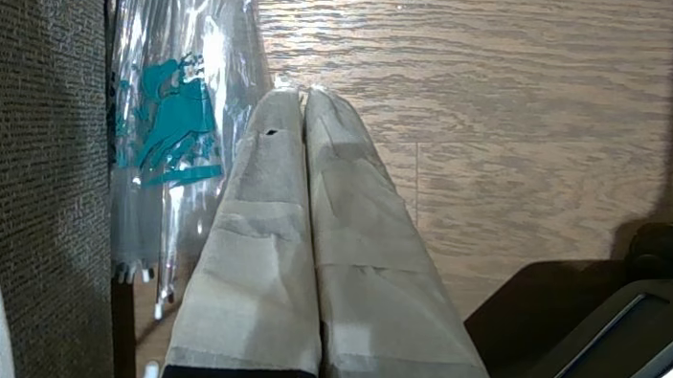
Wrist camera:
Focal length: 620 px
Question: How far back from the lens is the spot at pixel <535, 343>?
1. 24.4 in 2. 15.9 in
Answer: 1

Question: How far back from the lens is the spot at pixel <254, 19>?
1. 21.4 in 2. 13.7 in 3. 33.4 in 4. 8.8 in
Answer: 1

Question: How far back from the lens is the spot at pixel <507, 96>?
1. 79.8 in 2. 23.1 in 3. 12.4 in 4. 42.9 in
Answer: 2

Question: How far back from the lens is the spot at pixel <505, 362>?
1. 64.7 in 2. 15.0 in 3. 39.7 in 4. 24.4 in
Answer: 4

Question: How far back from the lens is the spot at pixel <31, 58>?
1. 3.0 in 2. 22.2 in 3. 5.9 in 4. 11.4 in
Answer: 4

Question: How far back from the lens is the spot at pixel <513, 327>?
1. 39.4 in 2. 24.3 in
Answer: 2

